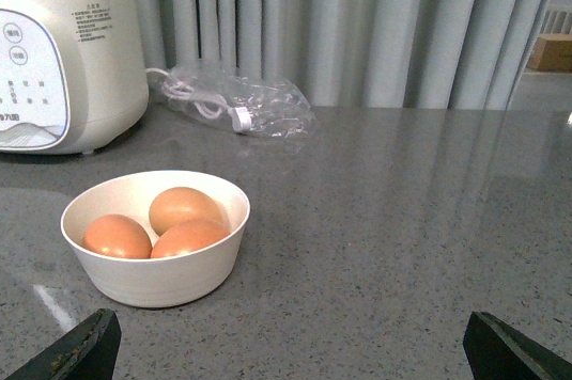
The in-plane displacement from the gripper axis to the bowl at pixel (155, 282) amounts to 6 cm left and 8 cm down.
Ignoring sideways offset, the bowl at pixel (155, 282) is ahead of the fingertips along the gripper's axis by 11 cm.
